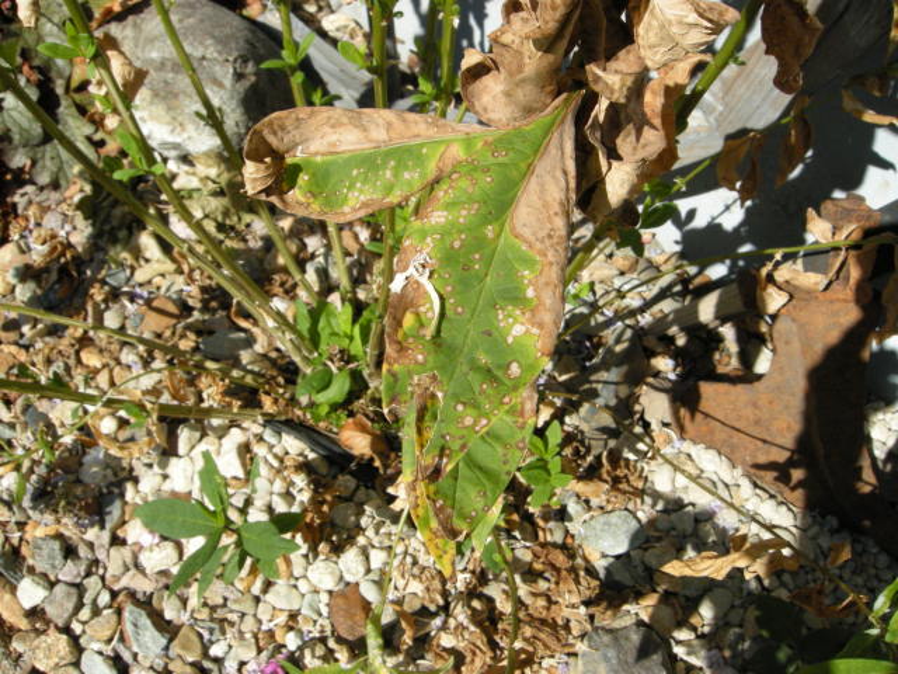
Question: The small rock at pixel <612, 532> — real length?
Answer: approx. 39 mm

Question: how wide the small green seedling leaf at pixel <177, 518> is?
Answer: approx. 19 mm

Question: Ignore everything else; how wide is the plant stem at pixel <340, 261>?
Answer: approx. 7 mm

